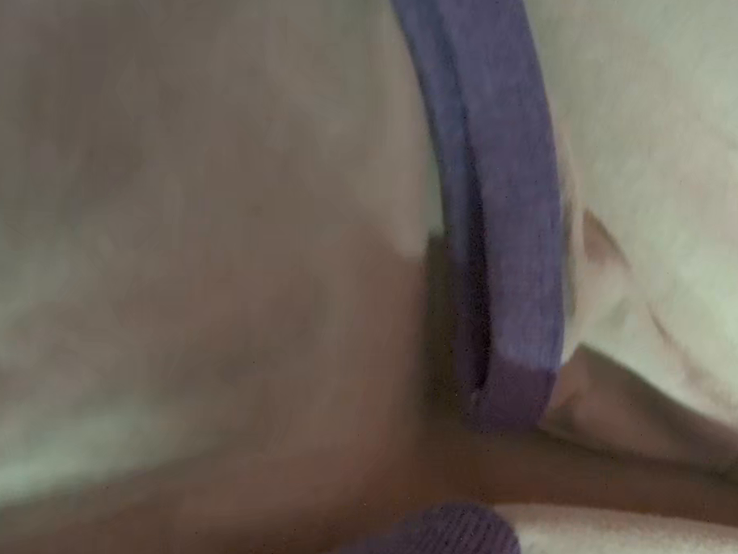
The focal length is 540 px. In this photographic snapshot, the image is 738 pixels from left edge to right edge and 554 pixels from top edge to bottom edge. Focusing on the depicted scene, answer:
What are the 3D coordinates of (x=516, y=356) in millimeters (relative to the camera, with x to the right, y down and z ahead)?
(34, 17, 118)

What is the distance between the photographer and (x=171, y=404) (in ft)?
0.379

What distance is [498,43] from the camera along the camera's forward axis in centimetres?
10.9

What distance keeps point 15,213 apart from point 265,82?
46mm

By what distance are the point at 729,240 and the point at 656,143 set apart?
3.0 cm

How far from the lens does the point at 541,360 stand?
4.67 inches

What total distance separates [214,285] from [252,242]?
0.011 m

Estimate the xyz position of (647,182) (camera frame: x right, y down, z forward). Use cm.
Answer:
(6.6, -2.1, 12.0)

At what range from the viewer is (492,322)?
0.383ft

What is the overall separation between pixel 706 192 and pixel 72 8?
132 millimetres

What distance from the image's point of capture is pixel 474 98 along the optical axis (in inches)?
4.36

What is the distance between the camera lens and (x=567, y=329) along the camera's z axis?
119 mm

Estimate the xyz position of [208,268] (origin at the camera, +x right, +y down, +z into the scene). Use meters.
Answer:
(-0.029, -0.001, 0.114)

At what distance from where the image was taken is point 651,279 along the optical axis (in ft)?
0.401

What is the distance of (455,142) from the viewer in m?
0.115

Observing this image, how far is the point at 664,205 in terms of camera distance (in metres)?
0.120

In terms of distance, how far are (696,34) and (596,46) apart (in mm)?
26
